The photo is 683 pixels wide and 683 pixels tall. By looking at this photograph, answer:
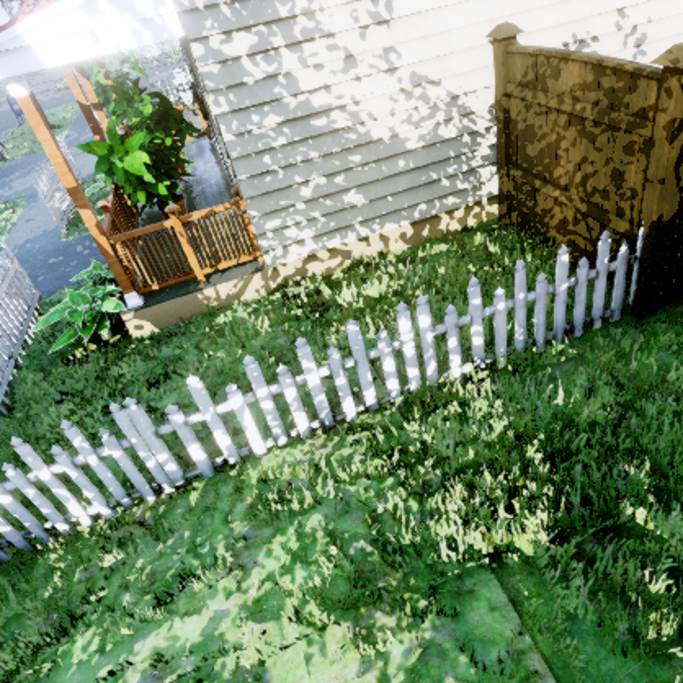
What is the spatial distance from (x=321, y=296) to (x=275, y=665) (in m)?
4.54

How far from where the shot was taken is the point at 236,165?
6.47 m

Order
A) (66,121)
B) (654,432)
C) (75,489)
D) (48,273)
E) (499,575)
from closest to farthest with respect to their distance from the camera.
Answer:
(499,575), (654,432), (75,489), (48,273), (66,121)

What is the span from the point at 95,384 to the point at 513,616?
548 cm

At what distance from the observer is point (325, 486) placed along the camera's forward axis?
455 centimetres

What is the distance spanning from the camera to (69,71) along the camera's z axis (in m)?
8.36

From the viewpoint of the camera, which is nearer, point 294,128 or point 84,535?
point 84,535

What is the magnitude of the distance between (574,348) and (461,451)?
184cm

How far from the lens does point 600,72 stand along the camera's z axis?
16.1 feet

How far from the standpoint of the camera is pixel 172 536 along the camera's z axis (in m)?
4.53

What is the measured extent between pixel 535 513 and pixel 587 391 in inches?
58.6

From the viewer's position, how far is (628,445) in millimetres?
4144

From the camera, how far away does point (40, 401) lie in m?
6.45

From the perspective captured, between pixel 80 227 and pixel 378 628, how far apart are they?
10815 mm

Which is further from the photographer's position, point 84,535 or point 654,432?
point 84,535

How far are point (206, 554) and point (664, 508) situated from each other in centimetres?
358

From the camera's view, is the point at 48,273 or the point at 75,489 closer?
the point at 75,489

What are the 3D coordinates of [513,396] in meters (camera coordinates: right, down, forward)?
(1.59, 0.50, 4.67)

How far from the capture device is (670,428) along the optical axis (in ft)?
13.8

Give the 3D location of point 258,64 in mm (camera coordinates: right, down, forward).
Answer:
(-888, -3075, 5966)

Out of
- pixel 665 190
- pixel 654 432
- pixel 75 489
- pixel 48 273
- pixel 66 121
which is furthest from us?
pixel 66 121

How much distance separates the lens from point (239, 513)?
4.54 m

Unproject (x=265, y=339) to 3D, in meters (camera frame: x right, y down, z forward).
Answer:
(-0.91, -0.02, 6.58)
